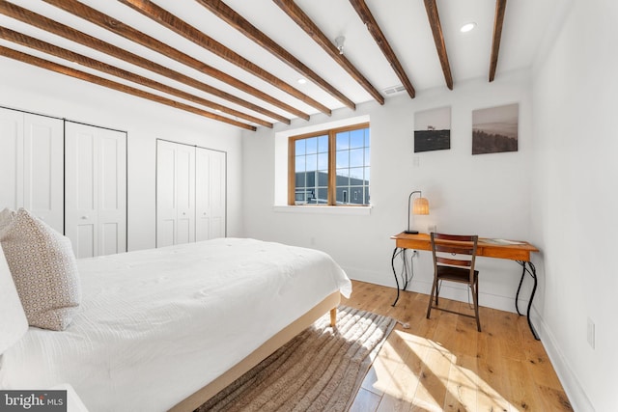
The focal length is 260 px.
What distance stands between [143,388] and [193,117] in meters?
3.88

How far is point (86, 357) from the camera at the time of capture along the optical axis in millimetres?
870

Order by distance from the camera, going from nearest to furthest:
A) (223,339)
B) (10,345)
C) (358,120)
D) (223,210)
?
(10,345) < (223,339) < (358,120) < (223,210)

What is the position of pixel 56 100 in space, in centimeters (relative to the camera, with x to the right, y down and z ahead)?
(-271, -113, 276)

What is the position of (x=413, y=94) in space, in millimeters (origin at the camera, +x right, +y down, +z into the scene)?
(1249, -1336, 3070)

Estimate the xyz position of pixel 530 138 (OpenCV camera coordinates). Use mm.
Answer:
(2177, -664, 2529)

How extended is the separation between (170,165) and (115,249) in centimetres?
133

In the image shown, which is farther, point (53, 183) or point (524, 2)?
point (53, 183)

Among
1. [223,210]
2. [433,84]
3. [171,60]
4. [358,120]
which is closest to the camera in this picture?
[171,60]

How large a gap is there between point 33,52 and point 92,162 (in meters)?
1.13

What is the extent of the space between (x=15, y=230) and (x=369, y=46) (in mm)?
2536

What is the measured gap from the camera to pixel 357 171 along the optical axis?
12.6 feet

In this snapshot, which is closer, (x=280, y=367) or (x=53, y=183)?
(x=280, y=367)

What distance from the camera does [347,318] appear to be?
2400 millimetres

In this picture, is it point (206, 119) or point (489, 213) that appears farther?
point (206, 119)

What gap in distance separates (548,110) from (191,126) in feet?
14.0

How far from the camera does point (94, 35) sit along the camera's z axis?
2.04m

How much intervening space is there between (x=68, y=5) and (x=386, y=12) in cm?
208

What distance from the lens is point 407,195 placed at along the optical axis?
3.21 meters

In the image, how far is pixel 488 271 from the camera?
108 inches

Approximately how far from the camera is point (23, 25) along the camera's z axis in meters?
1.92

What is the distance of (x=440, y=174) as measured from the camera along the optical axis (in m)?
3.00

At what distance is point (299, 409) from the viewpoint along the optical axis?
4.50 feet
